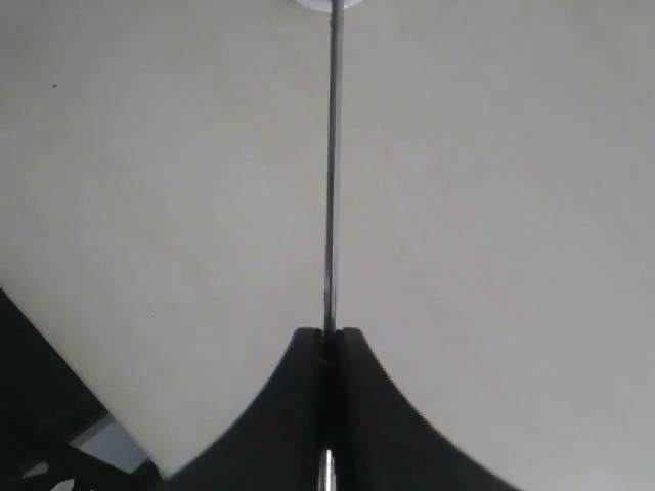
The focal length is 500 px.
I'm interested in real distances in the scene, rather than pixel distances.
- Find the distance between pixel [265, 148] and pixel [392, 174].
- 7.3 cm
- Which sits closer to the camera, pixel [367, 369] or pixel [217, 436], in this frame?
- pixel [367, 369]
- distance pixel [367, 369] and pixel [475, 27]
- 26.3 cm
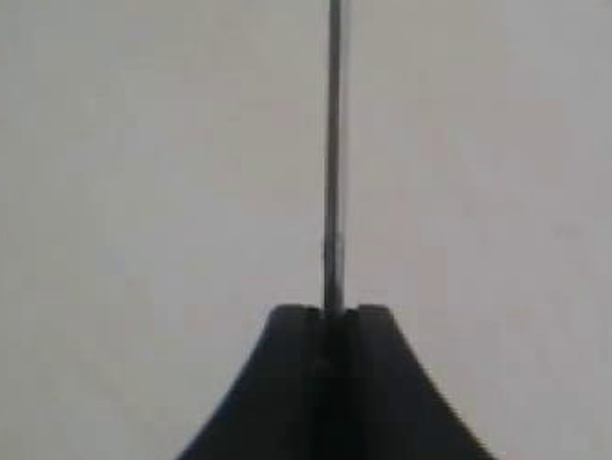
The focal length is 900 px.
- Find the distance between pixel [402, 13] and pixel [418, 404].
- 19.1 cm
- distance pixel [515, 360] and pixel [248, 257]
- 8.2 cm
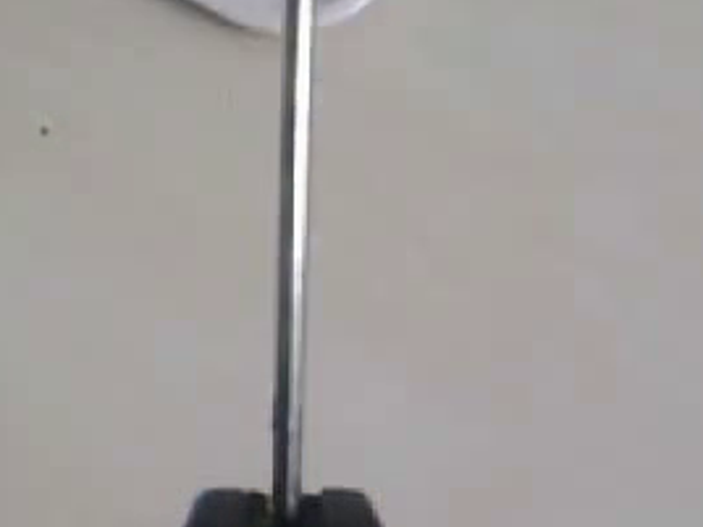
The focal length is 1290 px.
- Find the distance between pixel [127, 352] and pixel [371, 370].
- 6.8 cm
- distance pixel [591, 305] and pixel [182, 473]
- 11.7 cm
